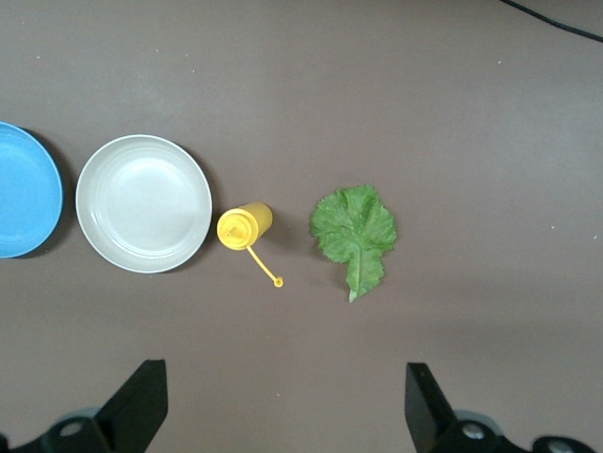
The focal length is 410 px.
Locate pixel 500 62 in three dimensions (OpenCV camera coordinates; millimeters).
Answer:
(278, -228, 554)

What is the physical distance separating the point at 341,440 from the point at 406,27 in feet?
2.064

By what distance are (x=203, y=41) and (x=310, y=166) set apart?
0.230 meters

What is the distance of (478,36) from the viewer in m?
0.551

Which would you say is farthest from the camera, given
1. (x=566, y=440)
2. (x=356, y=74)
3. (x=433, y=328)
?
(x=433, y=328)

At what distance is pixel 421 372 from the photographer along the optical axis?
0.442 feet

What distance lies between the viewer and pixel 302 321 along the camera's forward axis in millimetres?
625

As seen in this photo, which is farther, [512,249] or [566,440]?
[512,249]

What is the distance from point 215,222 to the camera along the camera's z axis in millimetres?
613

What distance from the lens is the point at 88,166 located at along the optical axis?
23.08 inches

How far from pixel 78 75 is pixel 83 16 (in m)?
0.082

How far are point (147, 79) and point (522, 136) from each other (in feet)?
1.781

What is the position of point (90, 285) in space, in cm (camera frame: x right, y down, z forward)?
(-32.6, 9.1, 63.9)

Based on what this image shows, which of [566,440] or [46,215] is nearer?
[566,440]

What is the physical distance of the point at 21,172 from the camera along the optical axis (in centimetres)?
60.9

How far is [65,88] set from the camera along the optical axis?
599 millimetres

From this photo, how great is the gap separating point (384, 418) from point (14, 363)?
59.6 cm

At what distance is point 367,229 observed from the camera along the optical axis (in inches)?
23.02

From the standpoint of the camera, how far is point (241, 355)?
0.639m

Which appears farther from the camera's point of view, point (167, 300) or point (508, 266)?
point (167, 300)

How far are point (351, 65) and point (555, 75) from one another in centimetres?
28.5

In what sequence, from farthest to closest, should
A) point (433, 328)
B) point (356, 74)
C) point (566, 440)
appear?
1. point (433, 328)
2. point (356, 74)
3. point (566, 440)

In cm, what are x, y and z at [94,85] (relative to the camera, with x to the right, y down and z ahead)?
(-29.9, -20.4, 59.6)
